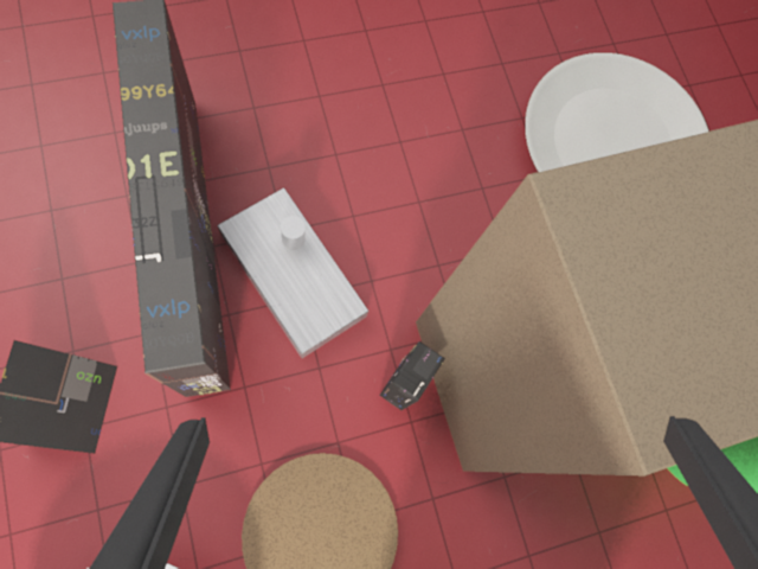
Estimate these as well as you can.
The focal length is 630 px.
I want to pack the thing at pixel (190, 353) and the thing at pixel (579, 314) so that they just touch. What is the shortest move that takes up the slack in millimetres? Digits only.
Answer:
122
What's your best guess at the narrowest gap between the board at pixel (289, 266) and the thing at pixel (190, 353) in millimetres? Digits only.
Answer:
5
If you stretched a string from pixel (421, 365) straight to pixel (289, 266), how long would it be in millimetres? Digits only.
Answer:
112
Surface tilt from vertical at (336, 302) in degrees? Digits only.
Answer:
90
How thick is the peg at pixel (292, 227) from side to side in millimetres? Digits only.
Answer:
15
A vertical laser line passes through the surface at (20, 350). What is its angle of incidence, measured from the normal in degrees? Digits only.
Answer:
53
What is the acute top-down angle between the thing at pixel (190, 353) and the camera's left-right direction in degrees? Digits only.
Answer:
80
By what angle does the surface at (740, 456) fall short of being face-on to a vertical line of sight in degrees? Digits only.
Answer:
87
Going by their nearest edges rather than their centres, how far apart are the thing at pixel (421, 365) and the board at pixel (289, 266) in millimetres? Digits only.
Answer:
36
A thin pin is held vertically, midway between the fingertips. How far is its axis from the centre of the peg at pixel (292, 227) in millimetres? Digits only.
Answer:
138
